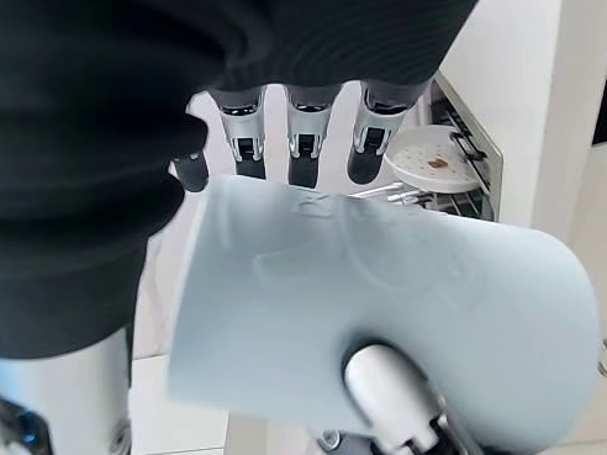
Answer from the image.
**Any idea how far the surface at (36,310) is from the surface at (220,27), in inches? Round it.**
About 2in, straight-line.

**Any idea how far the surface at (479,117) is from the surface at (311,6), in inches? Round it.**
About 23in, straight-line.

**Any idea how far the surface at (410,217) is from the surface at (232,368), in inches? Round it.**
About 3in, straight-line.

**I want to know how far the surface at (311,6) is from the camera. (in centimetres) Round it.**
Close to 7cm.

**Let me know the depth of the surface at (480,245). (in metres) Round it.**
I'd estimate 0.14m.

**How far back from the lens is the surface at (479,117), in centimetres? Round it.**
Looks like 58cm.

